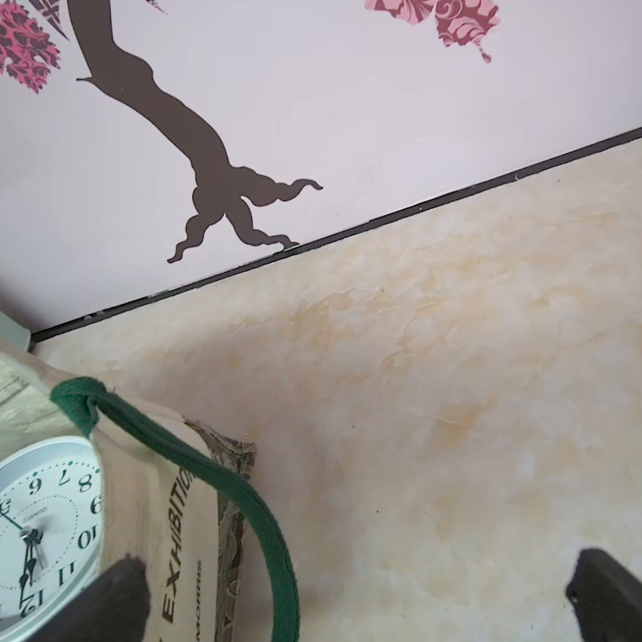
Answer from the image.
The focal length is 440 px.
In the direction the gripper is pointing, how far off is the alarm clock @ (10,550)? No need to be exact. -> 9 cm ahead.
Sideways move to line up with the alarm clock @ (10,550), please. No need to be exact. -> About 18 cm to the left.
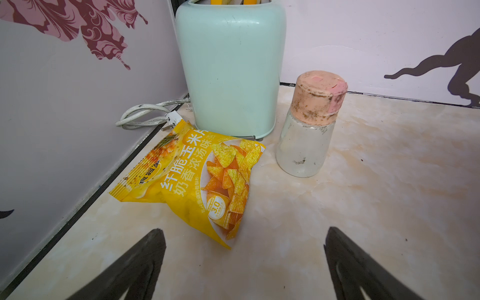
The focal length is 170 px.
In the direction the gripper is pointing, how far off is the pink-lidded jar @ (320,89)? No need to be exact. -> 9 cm ahead.
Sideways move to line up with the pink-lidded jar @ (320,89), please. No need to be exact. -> About 7 cm to the right.
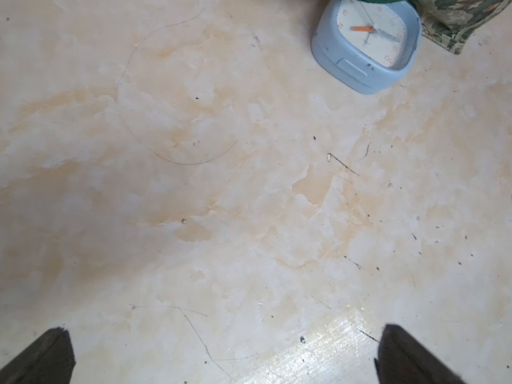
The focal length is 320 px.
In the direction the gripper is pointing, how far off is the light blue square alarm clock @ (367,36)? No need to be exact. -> 26 cm ahead.
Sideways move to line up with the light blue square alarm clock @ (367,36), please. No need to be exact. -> About 14 cm to the right.
